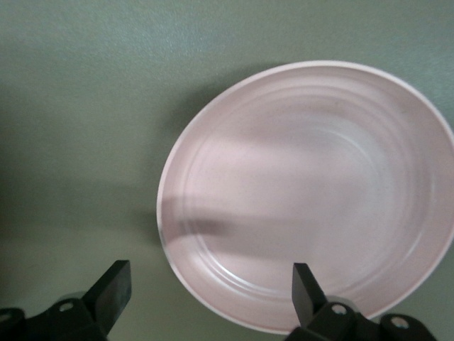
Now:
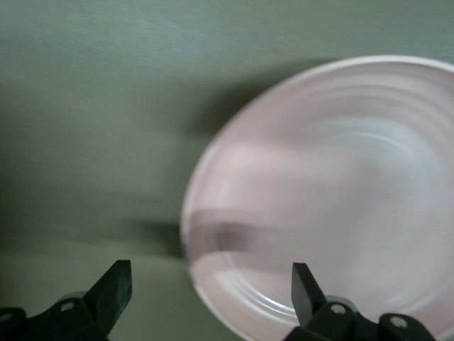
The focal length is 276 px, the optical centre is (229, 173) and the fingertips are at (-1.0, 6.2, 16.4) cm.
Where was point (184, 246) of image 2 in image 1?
[161, 229]
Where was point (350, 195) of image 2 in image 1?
[306, 183]
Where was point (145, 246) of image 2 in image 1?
[127, 231]
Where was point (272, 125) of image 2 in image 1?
[234, 120]
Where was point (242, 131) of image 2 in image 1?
[208, 125]
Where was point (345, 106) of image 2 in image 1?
[297, 103]
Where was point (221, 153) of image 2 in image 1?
[190, 145]
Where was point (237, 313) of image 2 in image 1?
[209, 290]
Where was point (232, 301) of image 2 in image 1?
[204, 279]
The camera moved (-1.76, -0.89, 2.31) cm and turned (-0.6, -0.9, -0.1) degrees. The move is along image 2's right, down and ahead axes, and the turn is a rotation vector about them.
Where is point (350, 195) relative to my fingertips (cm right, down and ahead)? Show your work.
Same point in image 1: (306, 183)
Lens distortion: small
Corrected for the turn = (306, 183) rotated by (0.6, 0.9, 0.1) degrees = (311, 180)
Shift in x = 311 − 350 = -39 px
Pixels from centre = 311 − 229 = 82 px
Depth = (focal length × move right − pixels from centre × move ahead) ÷ shift = (276 × (-1.76) − 82 × 2.31) ÷ (-39) = (-485.76 − 189.42) ÷ (-39) = -675.18 ÷ (-39) = 17.3 cm
Right of the camera = (x − centre x) × depth ÷ focal length = (350 − 229) × 17.3 ÷ 276 = 7.6 cm
Down from the camera = (y − centre y) × depth ÷ focal length = (195 − 173) × 17.3 ÷ 276 = 1.4 cm
From the fingertips = (right, down, depth) − fingertips = (7.6, 1.4, 17.3) − (-1.0, 6.2, 16.4) = (8.6, -4.8, 0.9) cm
Is that point where the fingertips would close? no
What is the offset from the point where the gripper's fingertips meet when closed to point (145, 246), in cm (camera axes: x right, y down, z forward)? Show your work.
Same point in image 1: (127, 231)
Lens distortion: small
Corrected for the turn = (127, 231) rotated by (0.6, 0.9, 0.1) degrees = (132, 227)
Shift in y = 227 − 246 = -19 px
Pixels from centre = 227 − 173 = 54 px
Depth = (focal length × move down − pixels from centre × move ahead) ÷ shift = (276 × (-0.89) − 54 × 2.31) ÷ (-19) = (-245.64 − 124.74) ÷ (-19) = -370.38 ÷ (-19) = 19.5 cm
Right of the camera = (x − centre x) × depth ÷ focal length = (145 − 229) × 19.5 ÷ 276 = -5.9 cm
Down from the camera = (y − centre y) × depth ÷ focal length = (246 − 173) × 19.5 ÷ 276 = 5.2 cm
From the fingertips = (right, down, depth) − fingertips = (-5.9, 5.2, 19.5) − (-1.0, 6.2, 16.4) = (-4.9, -1.0, 3.1) cm
Is that point where the fingertips would close? no
